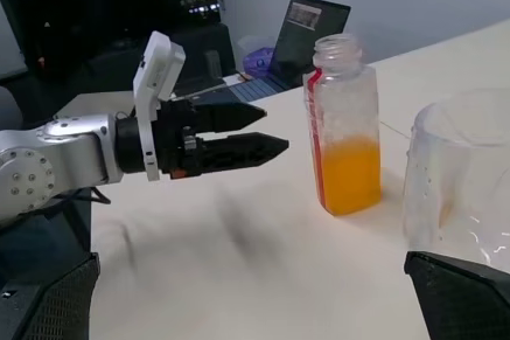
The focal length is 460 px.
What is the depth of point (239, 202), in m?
0.49
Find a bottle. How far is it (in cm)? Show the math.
Pixel: (343, 88)
Edges: (335, 35), (354, 211)
Apparent span = √((354 − 335)² + (211 − 35)²) = 177 px
Real span ≈ 15.5 cm
Depth = focal length × real span / apparent span = 460 × 15.5 / 177 = 40.3 cm
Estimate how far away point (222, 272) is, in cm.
39.8
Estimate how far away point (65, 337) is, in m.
0.08
